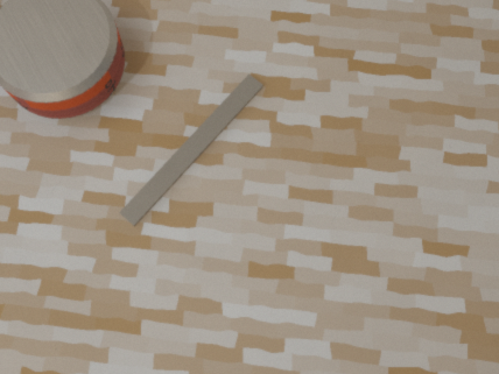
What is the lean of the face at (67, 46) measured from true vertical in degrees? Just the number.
90

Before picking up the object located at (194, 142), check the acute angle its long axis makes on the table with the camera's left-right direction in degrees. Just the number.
50

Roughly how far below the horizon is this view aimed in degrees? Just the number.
75

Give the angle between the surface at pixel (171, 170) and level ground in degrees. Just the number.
1

